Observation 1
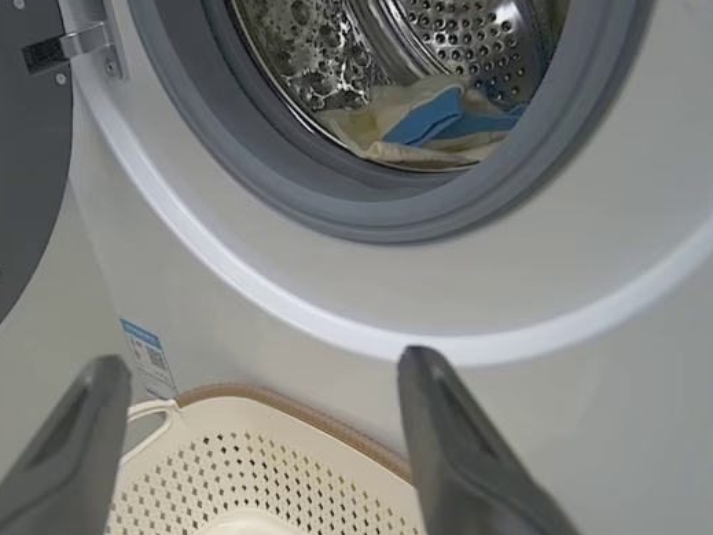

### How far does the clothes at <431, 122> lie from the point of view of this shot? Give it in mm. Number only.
542

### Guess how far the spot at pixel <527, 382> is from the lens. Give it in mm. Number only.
394

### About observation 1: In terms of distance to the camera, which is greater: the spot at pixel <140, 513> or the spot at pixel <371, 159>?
spot at pixel <140, 513>

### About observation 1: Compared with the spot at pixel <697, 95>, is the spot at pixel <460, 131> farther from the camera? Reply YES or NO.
YES.

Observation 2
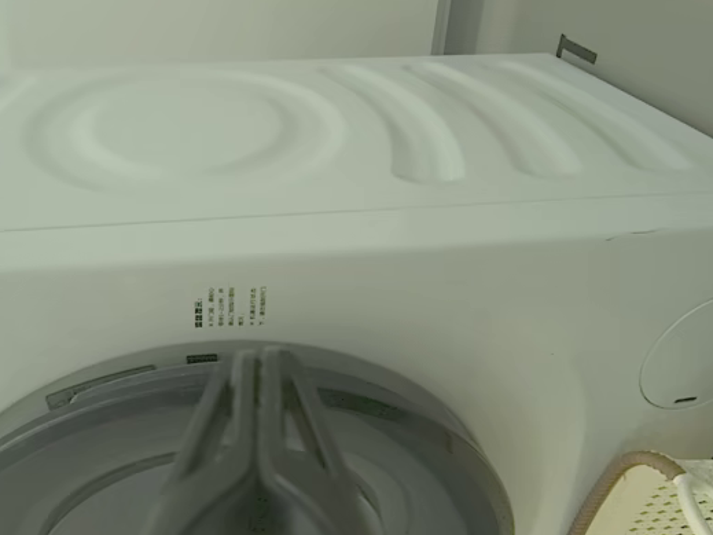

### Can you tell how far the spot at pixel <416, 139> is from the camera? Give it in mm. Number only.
518

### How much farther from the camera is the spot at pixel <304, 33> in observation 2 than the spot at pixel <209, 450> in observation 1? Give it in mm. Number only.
370

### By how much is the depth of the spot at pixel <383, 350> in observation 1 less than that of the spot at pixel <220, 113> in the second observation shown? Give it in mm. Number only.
71

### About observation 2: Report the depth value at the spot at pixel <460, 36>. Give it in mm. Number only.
1037

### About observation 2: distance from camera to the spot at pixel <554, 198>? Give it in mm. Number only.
441

